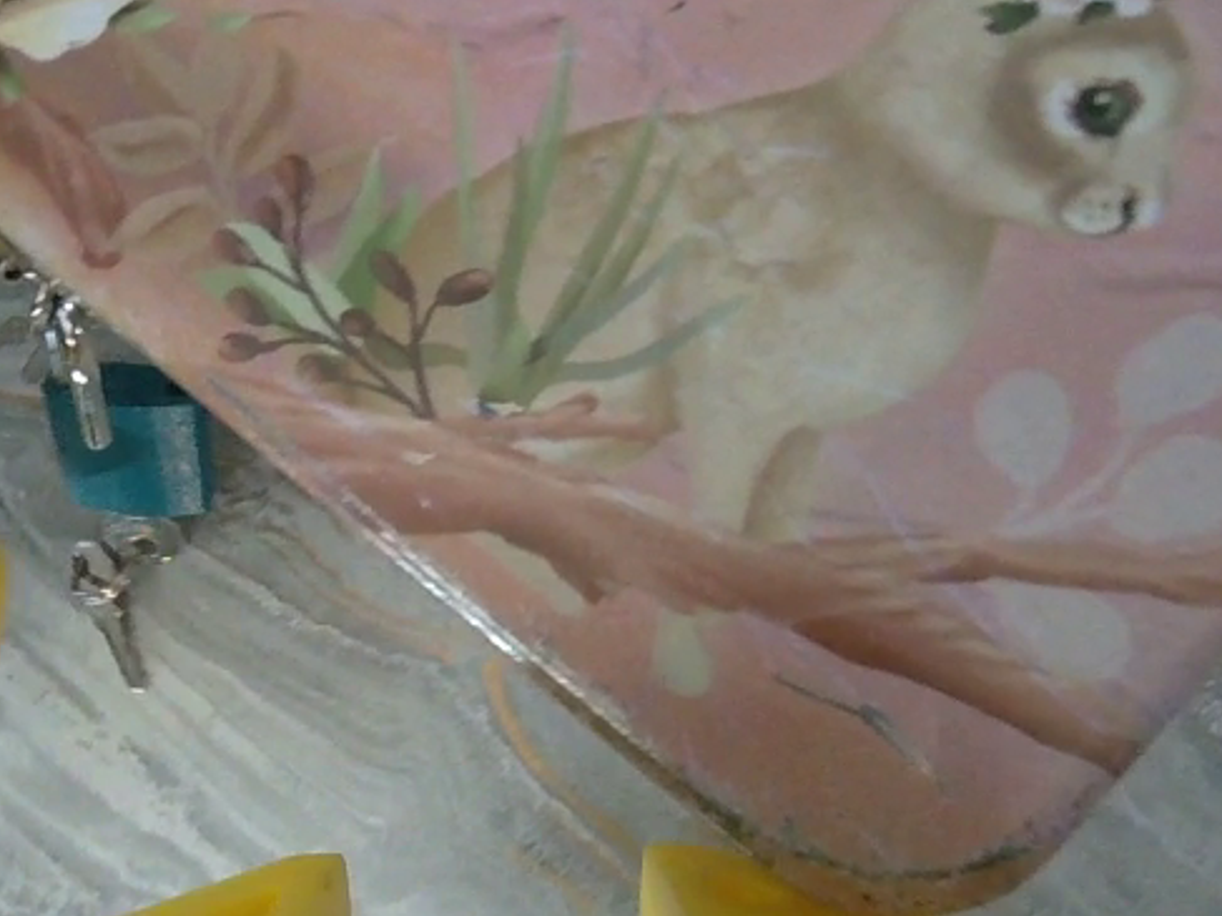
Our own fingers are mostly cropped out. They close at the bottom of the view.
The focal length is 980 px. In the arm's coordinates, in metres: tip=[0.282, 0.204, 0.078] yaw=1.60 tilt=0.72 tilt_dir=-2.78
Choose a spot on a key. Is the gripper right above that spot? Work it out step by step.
Key: at (114, 621)
Where the gripper would land: (607, 841)
Gap right in the image ≈ -0.090 m
Gap up in the image ≈ 0.040 m
Image right, in the arm's axes = (cos(yaw), sin(yaw)) = (cos(1.60), sin(1.60)) = (-0.029, 1.000)
Image up, in the arm's axes = (-sin(yaw), cos(yaw)) = (-1.000, -0.029)
Move = gap right * image right + gap up * image up = -0.090 * (-0.029, 1.000) + 0.040 * (-1.000, -0.029) = (-0.037, -0.091) m
Goal = tip + move = (0.282, 0.204) + (-0.037, -0.091) = (0.245, 0.113) m
Length of the move = sqrt((-0.037)^2 + (-0.091)^2) = 0.098 m
Lined up (within 0.02 m)? 0.098 >= 0.02, so no
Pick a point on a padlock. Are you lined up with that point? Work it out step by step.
Padlock: at (131, 450)
Where the gripper would land: (607, 841)
Gap right in the image ≈ -0.074 m
Gap up in the image ≈ 0.066 m
Image right, in the arm's axes = (cos(yaw), sin(yaw)) = (cos(1.60), sin(1.60)) = (-0.029, 1.000)
Image up, in the arm's axes = (-sin(yaw), cos(yaw)) = (-1.000, -0.029)
Move = gap right * image right + gap up * image up = -0.074 * (-0.029, 1.000) + 0.066 * (-1.000, -0.029) = (-0.064, -0.076) m
Goal = tip + move = (0.282, 0.204) + (-0.064, -0.076) = (0.218, 0.128) m
Length of the move = sqrt((-0.064)^2 + (-0.076)^2) = 0.099 m
Lined up (within 0.02 m)? 0.099 >= 0.02, so no
